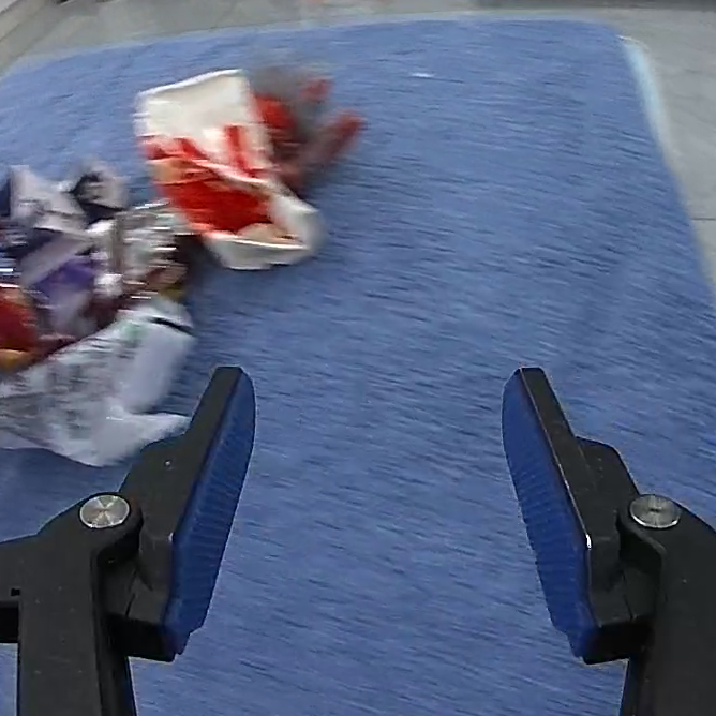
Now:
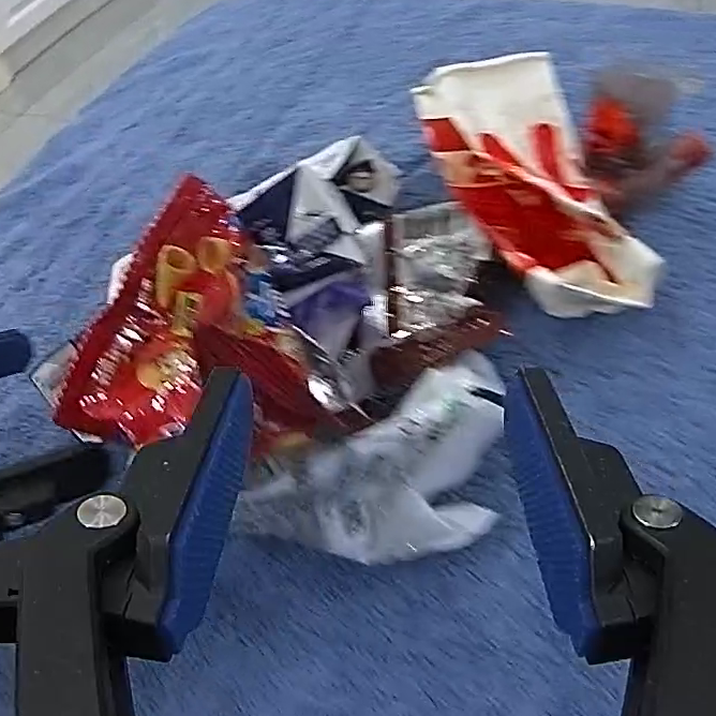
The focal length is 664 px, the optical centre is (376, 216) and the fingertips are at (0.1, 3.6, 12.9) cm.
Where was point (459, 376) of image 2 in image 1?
[142, 311]
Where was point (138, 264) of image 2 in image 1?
out of view
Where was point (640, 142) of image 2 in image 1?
[299, 124]
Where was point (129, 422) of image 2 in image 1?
out of view
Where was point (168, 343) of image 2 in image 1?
out of view
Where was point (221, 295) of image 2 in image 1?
out of view
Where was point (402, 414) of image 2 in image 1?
[95, 337]
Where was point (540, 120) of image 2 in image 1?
[230, 123]
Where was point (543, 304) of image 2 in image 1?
[225, 260]
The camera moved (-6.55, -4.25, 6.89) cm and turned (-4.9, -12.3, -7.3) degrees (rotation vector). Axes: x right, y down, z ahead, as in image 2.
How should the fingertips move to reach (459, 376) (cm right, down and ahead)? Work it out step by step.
Same point in image 1: (142, 311)
Lens distortion: too large to triangulate
Depth by eye ≈ 20.3 cm
Right of the camera = (x − centre x) × depth / focal length = (459 − 376) × 20.3 / 664 = 2.5 cm
Down from the camera = (y − centre y) × depth / focal length = (376 − 216) × 20.3 / 664 = 4.9 cm
Offset = (right, down, depth) − fingertips = (2.5, 4.9, 20.3) − (0.1, 3.6, 12.9) = (2.4, 1.3, 7.4) cm
Between the fingers? no
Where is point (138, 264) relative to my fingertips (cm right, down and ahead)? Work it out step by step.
Same point in image 1: out of view, so can't triangulate
Depth by eye ≈ 18.5 cm
Right of the camera ≈ -6.9 cm
Down from the camera ≈ 1.4 cm
Offset = (right, down, depth) − fingertips = (-6.9, 1.4, 18.5) − (0.1, 3.6, 12.9) = (-7.0, -2.2, 5.6) cm
Between the fingers? no
